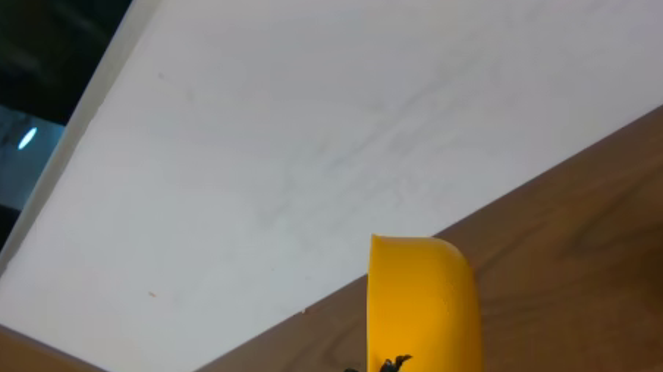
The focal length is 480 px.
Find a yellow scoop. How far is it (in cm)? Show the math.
Location: (424, 321)
Opposite edges: (368, 339), (480, 339)
Size in the image = 480 - 368 = 112 px
Real size: about 2.9 cm
Depth = focal length * real size / size in the image = 480 * 2.9 / 112 = 12.4 cm
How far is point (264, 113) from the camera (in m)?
0.458
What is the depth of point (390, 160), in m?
0.476
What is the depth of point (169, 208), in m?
0.574
